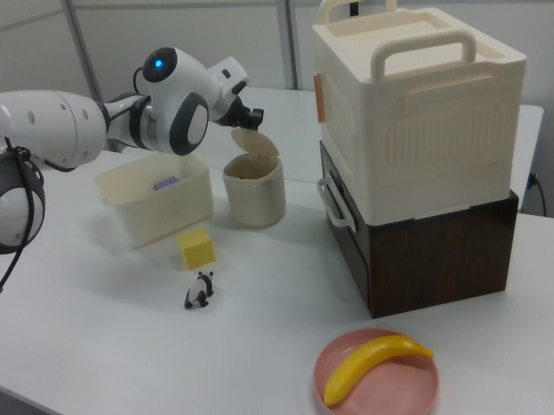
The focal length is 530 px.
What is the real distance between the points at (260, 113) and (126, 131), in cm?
29.2
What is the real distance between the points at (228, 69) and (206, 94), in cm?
8.5
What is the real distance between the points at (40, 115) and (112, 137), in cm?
27.8
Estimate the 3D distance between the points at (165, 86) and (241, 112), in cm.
22.9
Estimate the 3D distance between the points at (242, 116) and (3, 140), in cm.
54.3
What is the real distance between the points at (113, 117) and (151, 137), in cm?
7.6
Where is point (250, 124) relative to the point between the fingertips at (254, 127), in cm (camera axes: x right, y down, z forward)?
-0.8, 0.0, -4.9
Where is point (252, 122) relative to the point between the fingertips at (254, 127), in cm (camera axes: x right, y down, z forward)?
-0.3, -0.3, -5.8
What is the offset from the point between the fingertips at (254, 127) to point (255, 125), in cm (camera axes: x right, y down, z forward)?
0.4, 0.5, -6.0
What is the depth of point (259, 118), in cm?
110.2
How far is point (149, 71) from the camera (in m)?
0.890
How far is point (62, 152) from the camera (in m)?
0.696
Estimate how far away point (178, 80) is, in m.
0.887
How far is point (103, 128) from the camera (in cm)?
74.4
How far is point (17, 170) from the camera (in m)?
0.601
